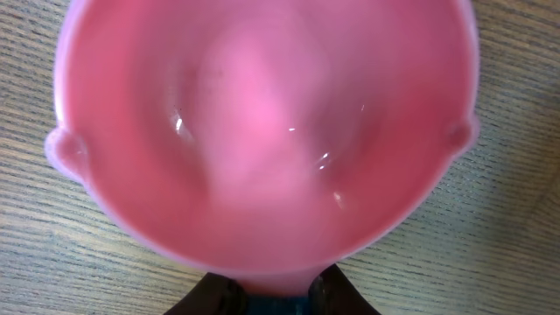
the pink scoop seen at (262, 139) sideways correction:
Left 5 millimetres.
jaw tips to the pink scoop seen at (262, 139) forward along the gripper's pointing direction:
12 millimetres.
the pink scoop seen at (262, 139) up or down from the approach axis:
Up.
